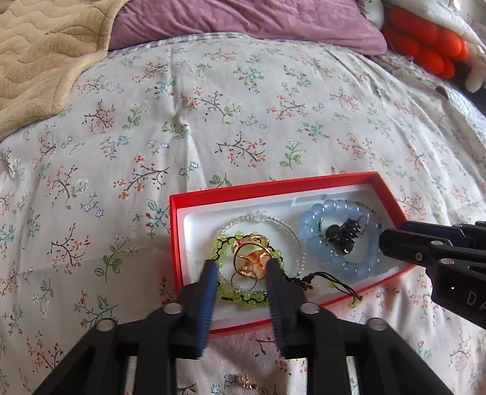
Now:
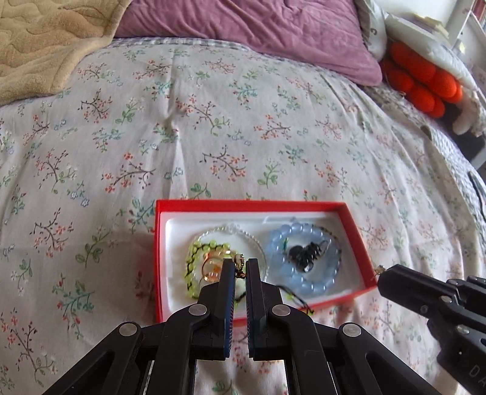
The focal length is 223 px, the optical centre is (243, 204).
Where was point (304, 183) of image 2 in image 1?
[329, 159]
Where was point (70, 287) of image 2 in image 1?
[92, 303]
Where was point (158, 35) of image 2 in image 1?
[153, 39]
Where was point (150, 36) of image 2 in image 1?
[145, 41]
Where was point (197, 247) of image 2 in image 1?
[222, 241]
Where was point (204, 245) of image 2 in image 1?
[229, 237]
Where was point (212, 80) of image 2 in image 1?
[215, 70]
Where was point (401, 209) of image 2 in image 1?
[433, 175]
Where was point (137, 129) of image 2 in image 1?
[145, 131]
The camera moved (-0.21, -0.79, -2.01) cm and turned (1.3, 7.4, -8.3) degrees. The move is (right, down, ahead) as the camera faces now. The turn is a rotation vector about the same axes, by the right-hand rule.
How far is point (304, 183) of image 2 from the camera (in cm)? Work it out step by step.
Same point in image 1: (329, 159)
Lens distortion: too large to triangulate
Depth: about 28.2 cm
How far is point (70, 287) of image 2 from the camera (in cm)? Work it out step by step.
Same point in image 1: (92, 303)
Lens distortion: too large to triangulate
Depth: about 14.2 cm
